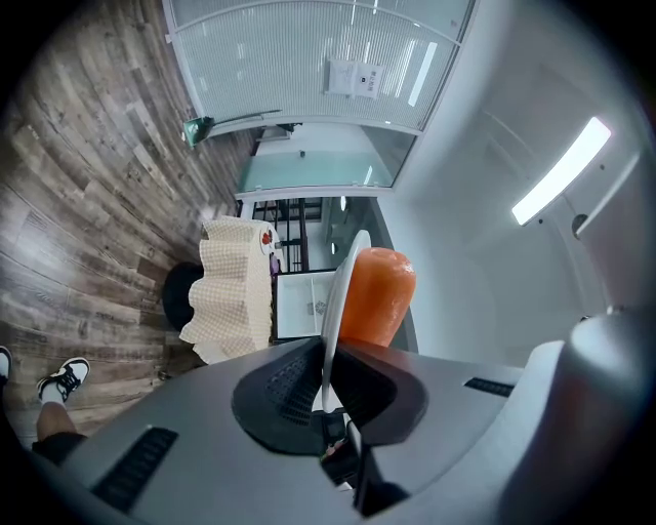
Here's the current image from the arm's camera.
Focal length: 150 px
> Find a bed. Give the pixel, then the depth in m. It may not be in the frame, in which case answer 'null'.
null
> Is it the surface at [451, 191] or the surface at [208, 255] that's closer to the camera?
The surface at [208, 255].
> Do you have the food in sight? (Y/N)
Y.
